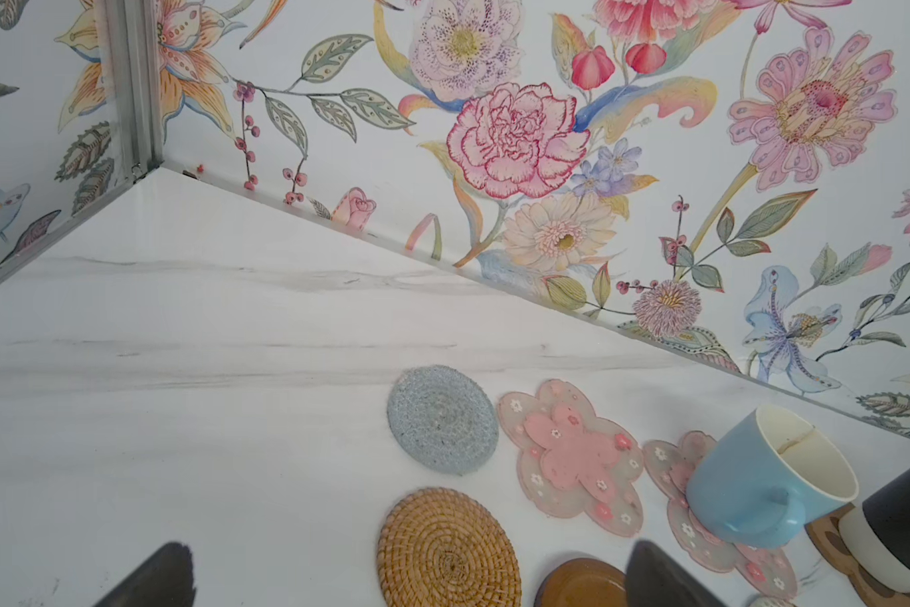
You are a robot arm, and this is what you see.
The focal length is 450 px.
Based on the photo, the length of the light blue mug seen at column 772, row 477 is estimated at 123 mm.
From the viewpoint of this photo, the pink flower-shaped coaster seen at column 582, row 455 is 431 mm away.
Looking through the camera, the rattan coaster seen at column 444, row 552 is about 324 mm away.
